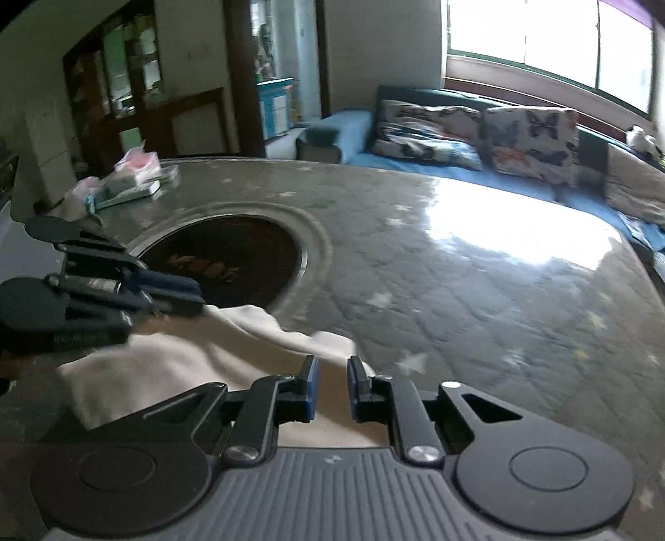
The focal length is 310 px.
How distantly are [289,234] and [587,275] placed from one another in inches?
14.73

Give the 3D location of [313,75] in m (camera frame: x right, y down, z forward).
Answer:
(-0.296, -3.039, 3.637)

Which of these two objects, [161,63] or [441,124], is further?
[161,63]

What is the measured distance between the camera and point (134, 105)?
2.33 metres

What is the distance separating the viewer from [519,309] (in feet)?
0.82

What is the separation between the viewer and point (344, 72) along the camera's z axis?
172.0 centimetres

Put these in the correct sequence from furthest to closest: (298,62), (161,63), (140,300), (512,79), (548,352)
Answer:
(298,62) → (161,63) → (512,79) → (548,352) → (140,300)

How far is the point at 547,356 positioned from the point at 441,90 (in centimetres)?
194.8

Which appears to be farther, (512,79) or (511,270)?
(512,79)

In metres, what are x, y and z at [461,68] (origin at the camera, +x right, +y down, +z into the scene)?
(1.005, -1.735, 1.819)

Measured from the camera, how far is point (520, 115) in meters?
1.32

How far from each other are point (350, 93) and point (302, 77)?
2504 millimetres

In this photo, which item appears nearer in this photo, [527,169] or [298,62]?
[527,169]

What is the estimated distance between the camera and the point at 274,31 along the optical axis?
297.6 centimetres

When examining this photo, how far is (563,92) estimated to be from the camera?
154.4 centimetres

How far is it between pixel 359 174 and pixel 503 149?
4.816 feet

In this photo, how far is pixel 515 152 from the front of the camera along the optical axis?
1.42 meters

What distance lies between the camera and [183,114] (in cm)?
214.1

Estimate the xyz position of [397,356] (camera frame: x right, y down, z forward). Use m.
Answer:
(0.047, 0.050, 0.222)

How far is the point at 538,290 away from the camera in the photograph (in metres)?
0.27

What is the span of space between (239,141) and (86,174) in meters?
2.87

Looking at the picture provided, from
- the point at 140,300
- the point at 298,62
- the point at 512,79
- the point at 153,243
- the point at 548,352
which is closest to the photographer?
the point at 140,300

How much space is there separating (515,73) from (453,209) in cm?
236.9
